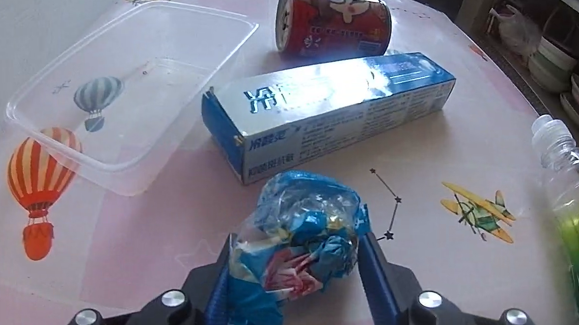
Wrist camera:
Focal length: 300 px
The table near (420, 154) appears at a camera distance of 202 millimeters.
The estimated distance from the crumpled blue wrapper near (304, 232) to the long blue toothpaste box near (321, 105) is 83 millimeters.
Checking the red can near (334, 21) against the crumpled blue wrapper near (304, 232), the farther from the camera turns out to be the red can.
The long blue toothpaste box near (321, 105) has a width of 56 millimeters.
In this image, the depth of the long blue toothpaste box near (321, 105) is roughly 161 millimeters.
